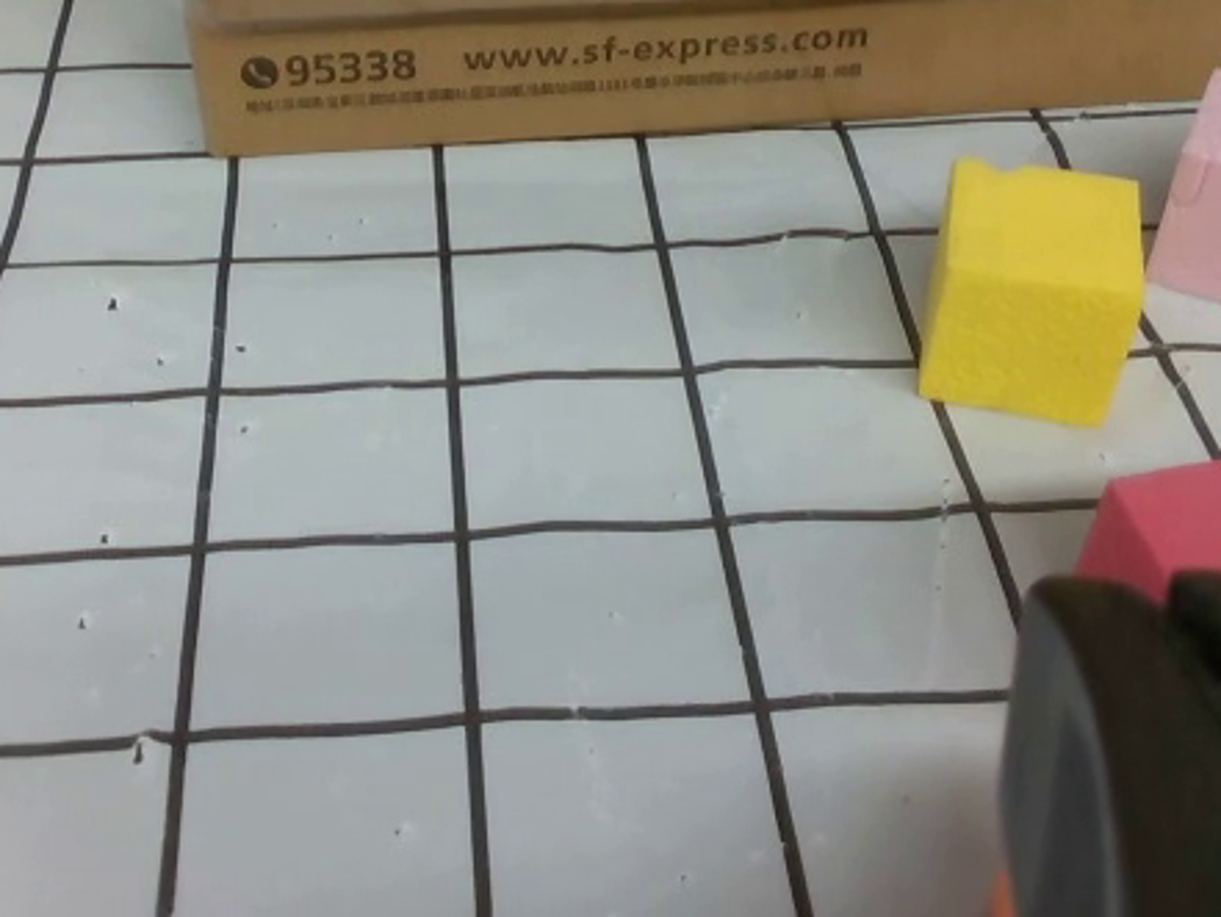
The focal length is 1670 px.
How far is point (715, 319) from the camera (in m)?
0.370
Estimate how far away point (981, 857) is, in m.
0.273
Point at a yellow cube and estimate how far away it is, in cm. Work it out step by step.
Location: (1036, 286)
Edges: (1019, 410), (1054, 169)
Apparent size = sqrt((1054 - 1019)**2 + (410 - 169)**2) = 244 px
Real size ~ 5.0 cm
Depth = focal length * real size / apparent size = 1670 * 5.0 / 244 = 34.2 cm
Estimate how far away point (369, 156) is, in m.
0.415
